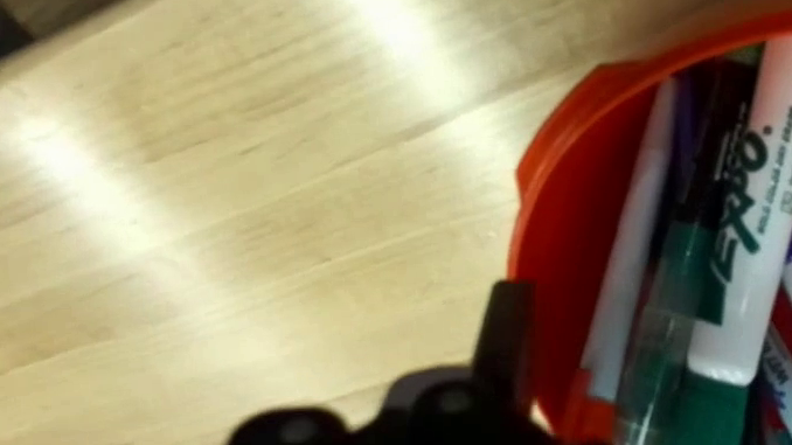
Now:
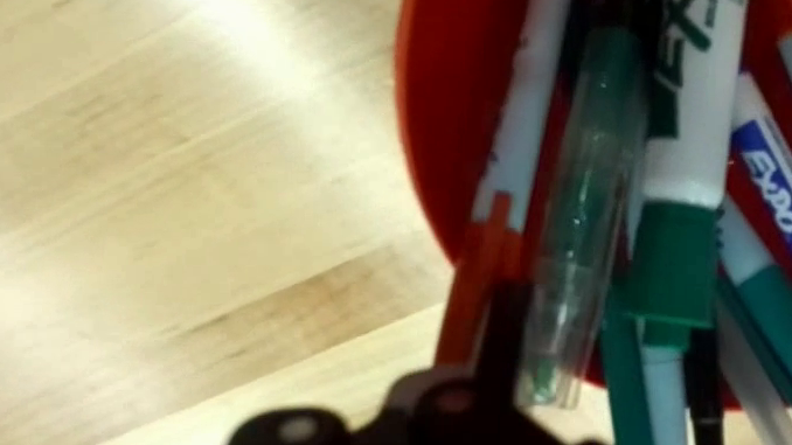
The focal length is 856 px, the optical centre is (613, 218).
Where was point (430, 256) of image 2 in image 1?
hidden
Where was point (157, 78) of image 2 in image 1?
[312, 212]
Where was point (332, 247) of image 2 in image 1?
[438, 352]
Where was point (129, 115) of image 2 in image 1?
[288, 236]
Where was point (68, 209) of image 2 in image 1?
[234, 301]
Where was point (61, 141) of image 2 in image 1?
[234, 251]
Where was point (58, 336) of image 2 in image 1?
[215, 395]
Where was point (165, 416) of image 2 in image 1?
out of view
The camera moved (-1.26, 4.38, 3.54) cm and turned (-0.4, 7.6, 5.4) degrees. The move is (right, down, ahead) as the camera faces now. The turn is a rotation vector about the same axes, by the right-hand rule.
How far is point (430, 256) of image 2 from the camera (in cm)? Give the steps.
Match in image 1: hidden, so can't triangulate
Estimated depth ≈ 25.8 cm
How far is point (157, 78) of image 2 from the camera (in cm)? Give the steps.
Match in image 1: (312, 212)
Lens distortion: small
With the camera's turn undone = (312, 212) rotated by (0.4, -7.6, -5.4) degrees = (178, 241)
Shift in y = 241 - 78 = 163 px
Pixels from centre = 241 - 218 = 23 px
Depth = (focal length * move down - pixels from centre * move ahead) / shift = (856 * 4.38 - 23 * 3.54) / 163 = (3749.28 - 81.42) / 163 = 3667.86 / 163 = 22.5 cm
